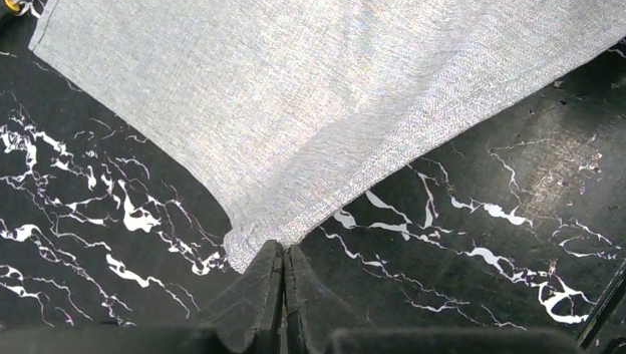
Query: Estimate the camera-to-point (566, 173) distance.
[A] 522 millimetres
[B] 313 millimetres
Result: [B] 313 millimetres
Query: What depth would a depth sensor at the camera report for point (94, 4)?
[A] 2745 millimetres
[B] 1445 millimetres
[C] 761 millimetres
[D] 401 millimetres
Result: [D] 401 millimetres
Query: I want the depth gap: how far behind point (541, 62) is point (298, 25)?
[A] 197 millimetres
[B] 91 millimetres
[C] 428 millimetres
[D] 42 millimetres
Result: [B] 91 millimetres
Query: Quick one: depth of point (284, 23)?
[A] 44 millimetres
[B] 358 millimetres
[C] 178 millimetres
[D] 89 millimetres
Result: [B] 358 millimetres
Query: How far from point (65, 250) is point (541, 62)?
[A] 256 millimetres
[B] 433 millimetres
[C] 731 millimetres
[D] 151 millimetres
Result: [B] 433 millimetres
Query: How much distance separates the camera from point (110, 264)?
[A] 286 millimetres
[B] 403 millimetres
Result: [B] 403 millimetres
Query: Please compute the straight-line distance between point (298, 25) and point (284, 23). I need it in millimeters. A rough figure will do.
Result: 12 millimetres
